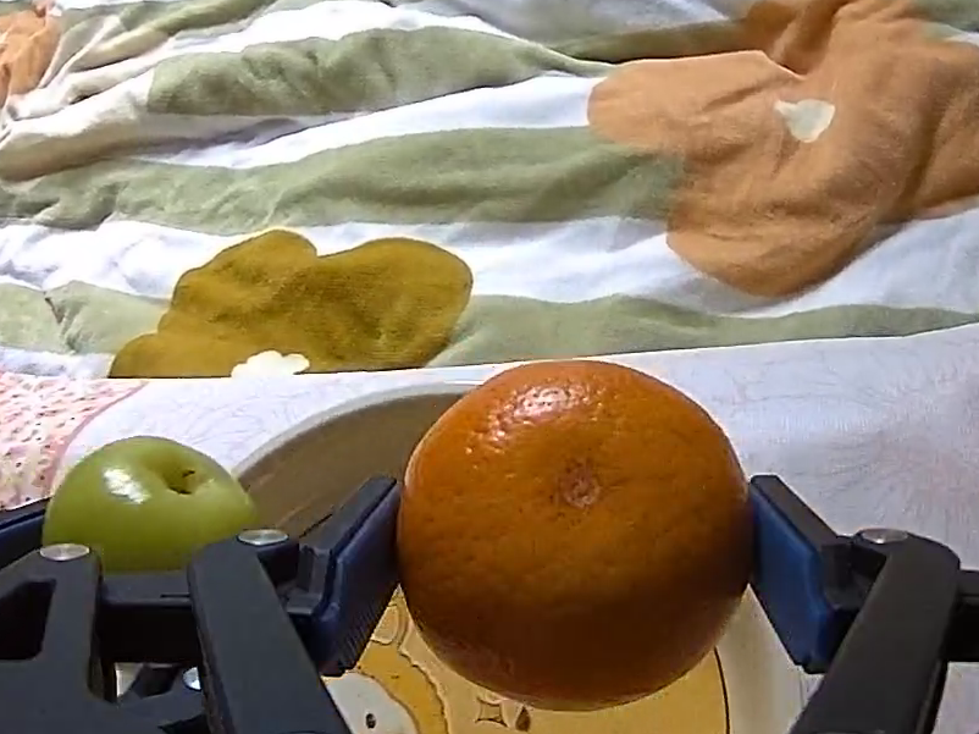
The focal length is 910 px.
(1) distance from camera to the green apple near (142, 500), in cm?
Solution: 17.2
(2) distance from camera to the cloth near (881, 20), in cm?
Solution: 58.6
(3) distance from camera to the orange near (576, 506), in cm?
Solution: 11.5
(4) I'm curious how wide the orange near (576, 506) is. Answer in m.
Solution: 0.048
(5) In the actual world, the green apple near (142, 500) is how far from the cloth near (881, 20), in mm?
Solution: 563
